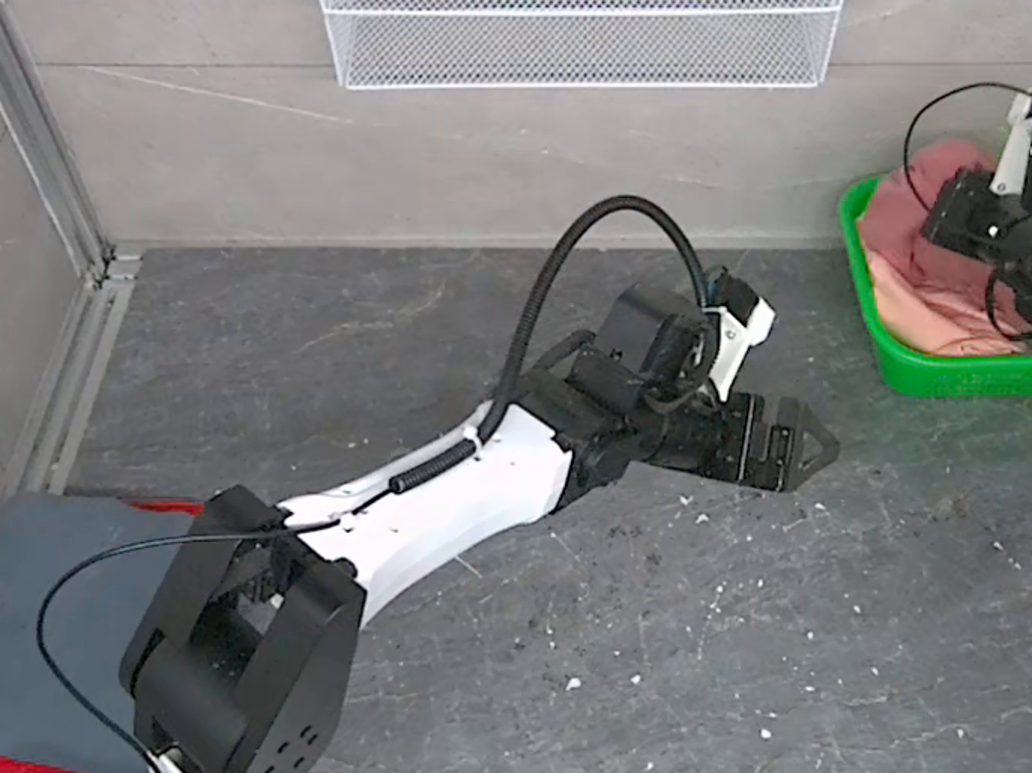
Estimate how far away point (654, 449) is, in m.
0.749
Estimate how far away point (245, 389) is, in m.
1.106
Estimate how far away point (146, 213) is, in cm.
123.6
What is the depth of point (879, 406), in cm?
109.9
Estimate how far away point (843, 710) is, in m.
0.898
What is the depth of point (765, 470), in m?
0.773
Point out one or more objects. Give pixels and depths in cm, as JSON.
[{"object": "white wire mesh shelf", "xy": [505, 3], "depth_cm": 95.5}]
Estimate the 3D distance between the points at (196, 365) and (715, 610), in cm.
57.7
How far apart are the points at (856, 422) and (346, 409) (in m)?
0.510
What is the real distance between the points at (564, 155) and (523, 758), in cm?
61.5
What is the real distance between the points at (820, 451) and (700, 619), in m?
0.220
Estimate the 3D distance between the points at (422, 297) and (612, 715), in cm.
50.0
